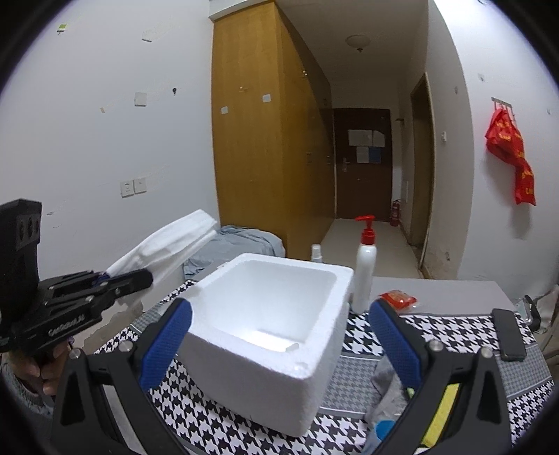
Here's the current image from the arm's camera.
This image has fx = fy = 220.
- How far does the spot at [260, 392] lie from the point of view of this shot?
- 0.5ft
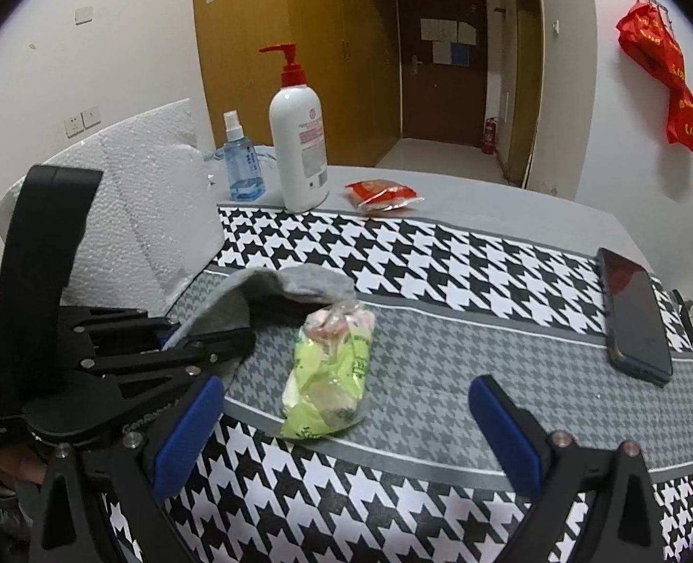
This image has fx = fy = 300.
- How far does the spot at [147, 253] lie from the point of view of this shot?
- 0.6ft
